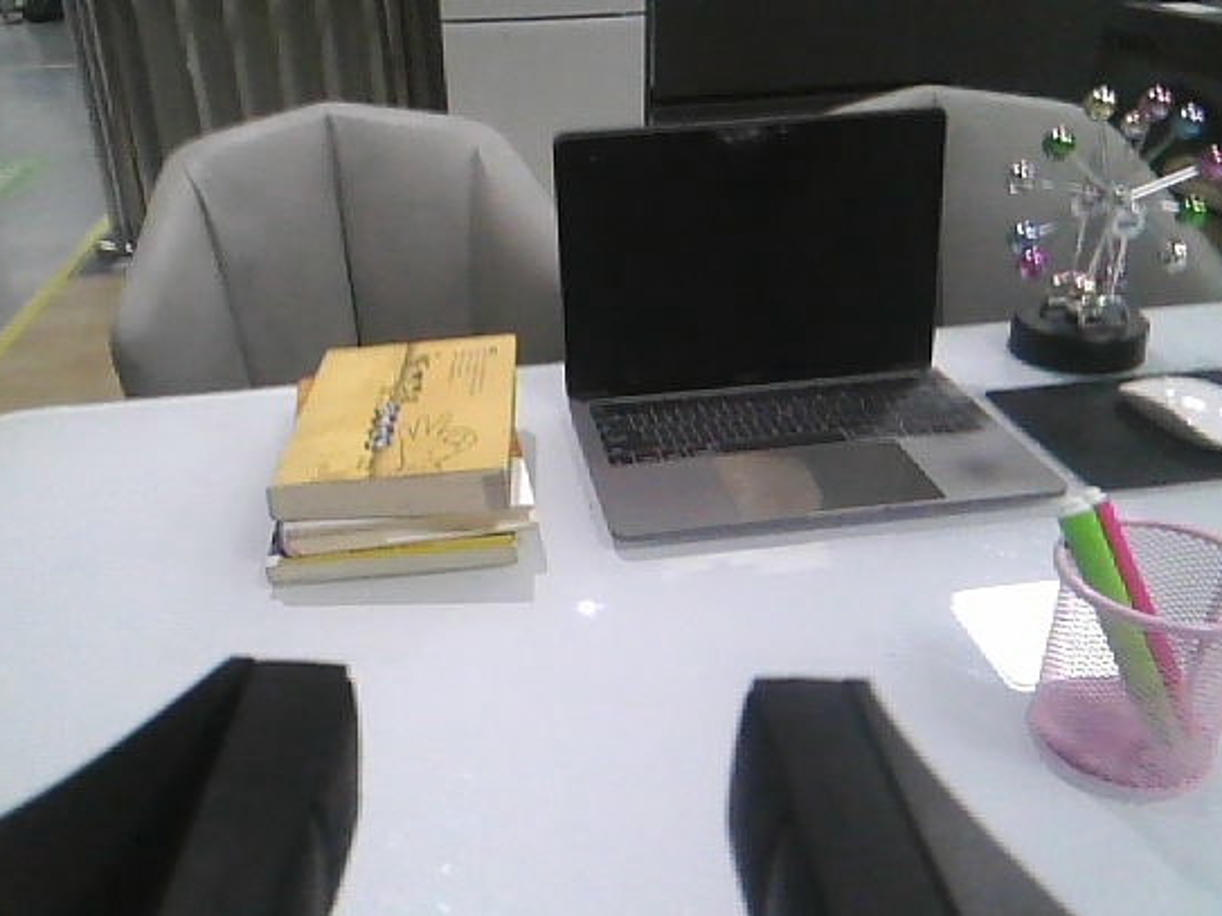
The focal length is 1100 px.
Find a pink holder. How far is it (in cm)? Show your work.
Location: (1135, 685)
Opposite edges: (1131, 787), (1173, 524)
Size in pixels = √((1173 - 1131)² + (787 - 524)²) = 266 px
Actual size ≈ 12.2 cm
Depth = focal length × actual size / size in pixels = 1100 × 12.2 / 266 = 50.5 cm
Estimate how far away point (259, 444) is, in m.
0.843
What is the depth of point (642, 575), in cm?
67.2
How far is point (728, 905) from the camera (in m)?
0.458
